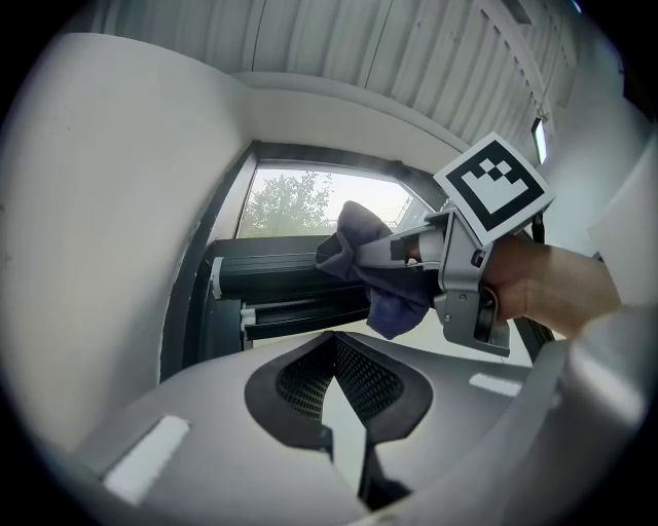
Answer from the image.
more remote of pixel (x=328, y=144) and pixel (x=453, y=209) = Pixel (x=328, y=144)
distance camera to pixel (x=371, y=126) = 0.740 meters
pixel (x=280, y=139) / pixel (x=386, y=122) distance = 0.633 meters
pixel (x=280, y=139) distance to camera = 0.694 meters
